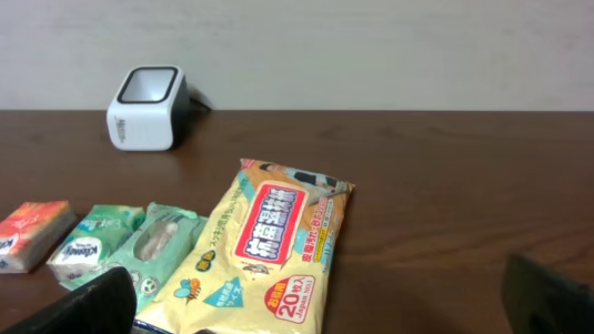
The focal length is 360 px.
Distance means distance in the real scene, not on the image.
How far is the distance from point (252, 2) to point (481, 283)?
1.516ft

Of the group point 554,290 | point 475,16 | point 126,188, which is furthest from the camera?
point 475,16

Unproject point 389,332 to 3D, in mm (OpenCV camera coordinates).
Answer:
(68, 121, 261)

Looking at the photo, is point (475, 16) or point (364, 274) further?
point (475, 16)

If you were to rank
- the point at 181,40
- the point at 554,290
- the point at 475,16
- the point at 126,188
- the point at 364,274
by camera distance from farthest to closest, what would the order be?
the point at 181,40
the point at 475,16
the point at 126,188
the point at 364,274
the point at 554,290

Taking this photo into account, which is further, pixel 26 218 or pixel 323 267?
pixel 26 218

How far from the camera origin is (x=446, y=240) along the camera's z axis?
1.107ft

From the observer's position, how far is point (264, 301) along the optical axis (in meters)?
0.257

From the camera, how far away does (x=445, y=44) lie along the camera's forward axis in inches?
20.99

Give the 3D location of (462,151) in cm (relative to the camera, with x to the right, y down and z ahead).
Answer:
(22.3, -2.1, 47.5)

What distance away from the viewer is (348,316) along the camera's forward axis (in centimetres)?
27.4

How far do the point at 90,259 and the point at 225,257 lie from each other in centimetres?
11.0

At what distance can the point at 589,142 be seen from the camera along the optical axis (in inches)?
19.07

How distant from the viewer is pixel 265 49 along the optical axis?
557 mm

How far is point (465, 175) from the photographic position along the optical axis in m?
0.427

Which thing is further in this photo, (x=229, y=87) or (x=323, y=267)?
(x=229, y=87)

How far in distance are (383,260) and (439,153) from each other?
0.216 m

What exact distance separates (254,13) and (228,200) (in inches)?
12.79

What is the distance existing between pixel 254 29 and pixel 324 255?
39.0 centimetres

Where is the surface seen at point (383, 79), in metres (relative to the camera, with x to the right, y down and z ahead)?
(0.139, -0.140, 0.569)

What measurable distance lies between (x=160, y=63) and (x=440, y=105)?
1.510 feet

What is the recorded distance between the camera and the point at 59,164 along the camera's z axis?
1.584 ft

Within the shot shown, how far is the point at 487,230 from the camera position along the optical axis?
0.347 meters
